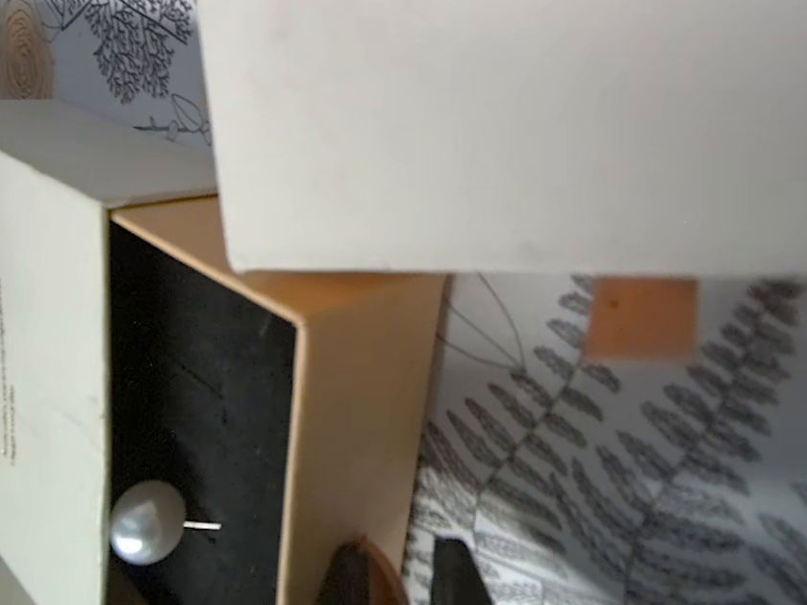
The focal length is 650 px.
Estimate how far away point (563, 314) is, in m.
0.09
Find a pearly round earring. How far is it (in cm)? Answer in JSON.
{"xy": [149, 523], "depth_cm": 12.2}
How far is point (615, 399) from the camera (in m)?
0.09
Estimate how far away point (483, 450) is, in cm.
10.3
